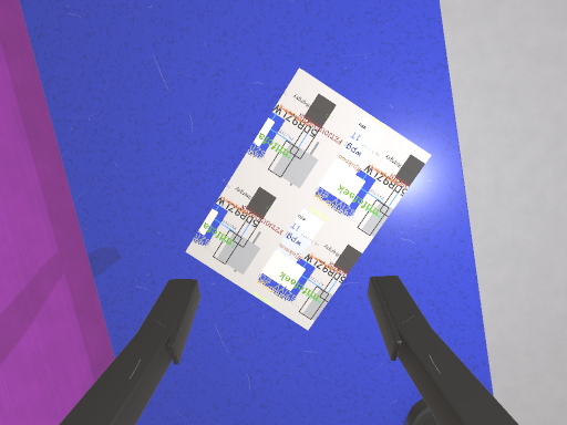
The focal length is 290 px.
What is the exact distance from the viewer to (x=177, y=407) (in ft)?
1.452

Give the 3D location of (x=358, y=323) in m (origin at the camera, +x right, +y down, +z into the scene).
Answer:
(0.107, 0.159, 0.415)

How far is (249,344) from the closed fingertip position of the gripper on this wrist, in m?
0.351

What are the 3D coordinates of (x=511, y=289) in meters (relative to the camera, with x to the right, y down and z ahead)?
(0.898, 0.304, 1.146)

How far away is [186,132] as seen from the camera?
0.398m

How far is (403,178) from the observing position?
391mm

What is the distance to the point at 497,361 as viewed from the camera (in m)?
1.179

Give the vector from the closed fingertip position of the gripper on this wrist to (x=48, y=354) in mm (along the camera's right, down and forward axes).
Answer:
(-432, 230, 412)

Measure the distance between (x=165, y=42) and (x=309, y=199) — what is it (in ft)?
0.935

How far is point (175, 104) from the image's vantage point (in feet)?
1.296

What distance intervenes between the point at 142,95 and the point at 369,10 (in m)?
0.319

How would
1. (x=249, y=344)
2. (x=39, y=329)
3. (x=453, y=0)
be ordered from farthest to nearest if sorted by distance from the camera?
1. (x=453, y=0)
2. (x=39, y=329)
3. (x=249, y=344)

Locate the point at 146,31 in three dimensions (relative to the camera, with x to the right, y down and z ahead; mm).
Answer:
(-182, -241, 387)

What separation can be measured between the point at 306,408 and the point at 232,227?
0.962ft

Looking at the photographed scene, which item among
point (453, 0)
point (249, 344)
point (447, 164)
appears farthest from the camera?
point (453, 0)

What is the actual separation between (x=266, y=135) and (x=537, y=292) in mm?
1336

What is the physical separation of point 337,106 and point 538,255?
122.1cm

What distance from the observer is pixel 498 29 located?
1050mm

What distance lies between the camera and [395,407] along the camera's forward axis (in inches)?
16.78

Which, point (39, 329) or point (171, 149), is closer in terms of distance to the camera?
point (171, 149)

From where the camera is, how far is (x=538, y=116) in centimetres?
107.5

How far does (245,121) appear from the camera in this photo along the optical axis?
39.3 centimetres

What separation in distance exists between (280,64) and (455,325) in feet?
1.420

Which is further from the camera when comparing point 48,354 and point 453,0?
point 453,0

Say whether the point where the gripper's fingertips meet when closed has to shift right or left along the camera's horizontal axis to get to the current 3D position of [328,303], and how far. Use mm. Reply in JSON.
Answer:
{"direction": "right", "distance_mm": 64}

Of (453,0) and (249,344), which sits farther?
(453,0)

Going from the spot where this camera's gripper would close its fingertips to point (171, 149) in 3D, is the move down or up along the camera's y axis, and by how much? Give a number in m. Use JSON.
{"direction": "up", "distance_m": 0.117}
